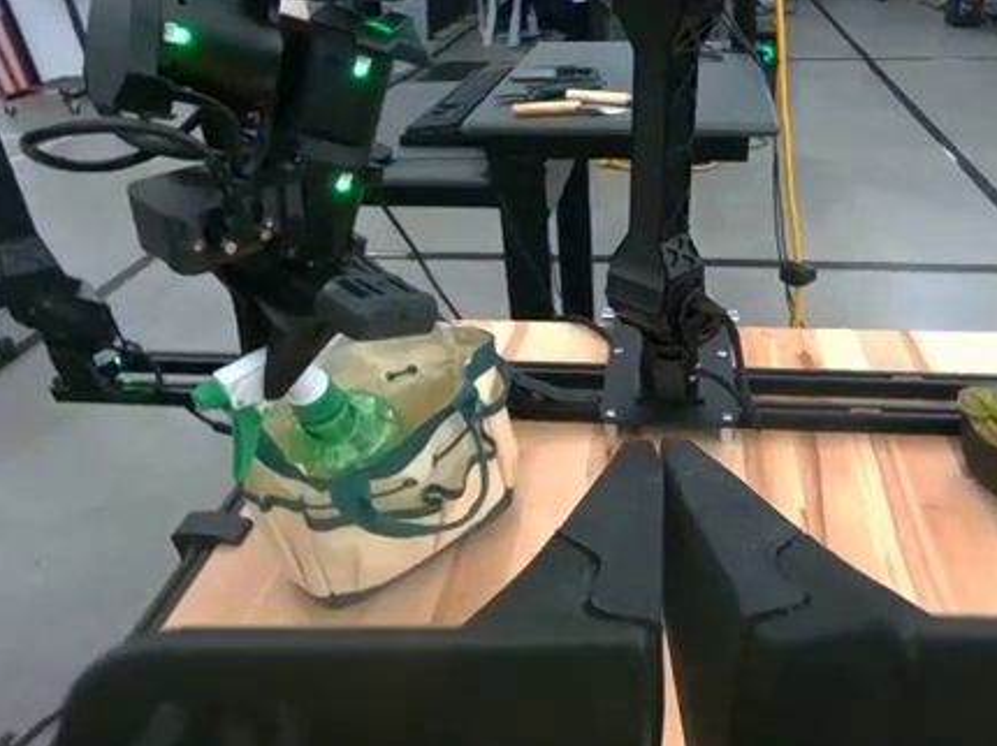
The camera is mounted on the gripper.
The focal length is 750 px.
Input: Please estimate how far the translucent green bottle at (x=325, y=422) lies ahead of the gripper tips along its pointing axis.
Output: 0.338 metres
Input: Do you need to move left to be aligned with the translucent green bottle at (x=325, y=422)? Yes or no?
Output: yes
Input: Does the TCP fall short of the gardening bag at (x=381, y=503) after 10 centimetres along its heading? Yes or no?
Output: yes
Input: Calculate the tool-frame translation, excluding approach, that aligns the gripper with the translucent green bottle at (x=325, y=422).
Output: left by 0.178 metres, down by 0.163 metres
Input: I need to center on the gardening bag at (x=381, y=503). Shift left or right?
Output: left
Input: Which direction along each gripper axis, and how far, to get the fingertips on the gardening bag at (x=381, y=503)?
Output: left by 0.142 metres, down by 0.212 metres, forward by 0.321 metres
